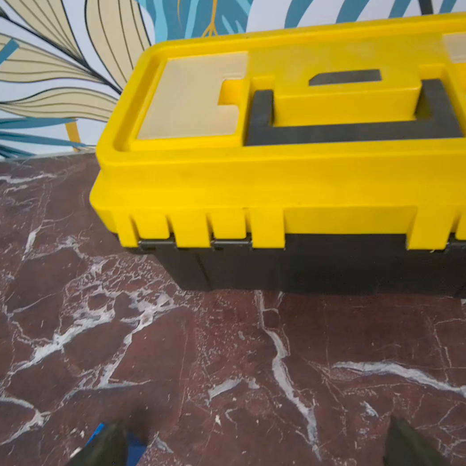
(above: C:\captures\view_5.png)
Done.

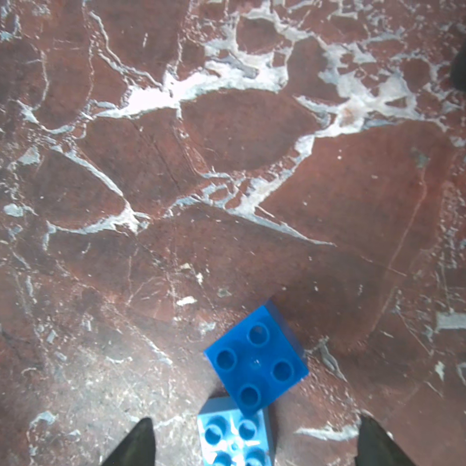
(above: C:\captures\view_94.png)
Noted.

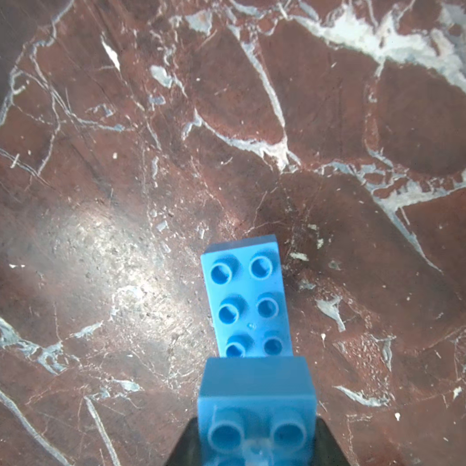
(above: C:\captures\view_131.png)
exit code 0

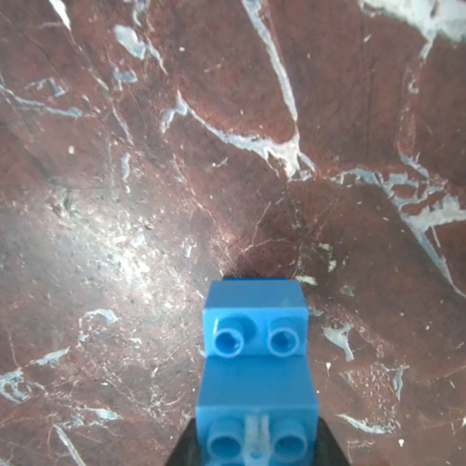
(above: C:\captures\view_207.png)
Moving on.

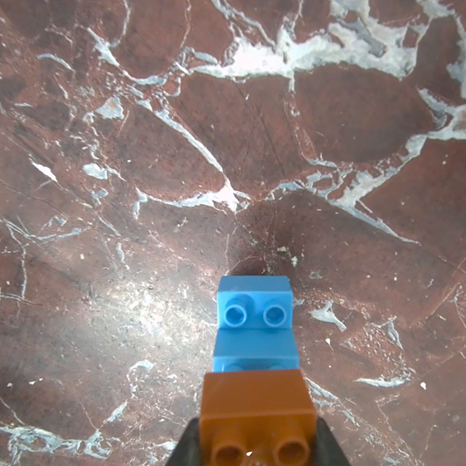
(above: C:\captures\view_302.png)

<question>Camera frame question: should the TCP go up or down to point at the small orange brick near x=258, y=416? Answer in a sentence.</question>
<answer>As shown by the wrist cam, the gripper reaches the small orange brick near x=258, y=416 in aim by moving up.</answer>
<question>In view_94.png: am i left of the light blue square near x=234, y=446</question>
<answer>no</answer>
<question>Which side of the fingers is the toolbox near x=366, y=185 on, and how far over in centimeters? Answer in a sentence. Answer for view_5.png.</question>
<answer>To line the gripper up with the toolbox near x=366, y=185, it needs to move 6.5 centimeters right.</answer>
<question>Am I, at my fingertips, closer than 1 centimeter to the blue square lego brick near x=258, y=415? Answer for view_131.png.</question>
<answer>no</answer>
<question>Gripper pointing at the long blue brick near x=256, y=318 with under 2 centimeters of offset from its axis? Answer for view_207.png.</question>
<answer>no</answer>
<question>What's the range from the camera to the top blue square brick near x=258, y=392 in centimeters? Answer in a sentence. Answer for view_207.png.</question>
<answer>From where the picture was taken, the top blue square brick near x=258, y=392 is about 8.0 centimeters away.</answer>
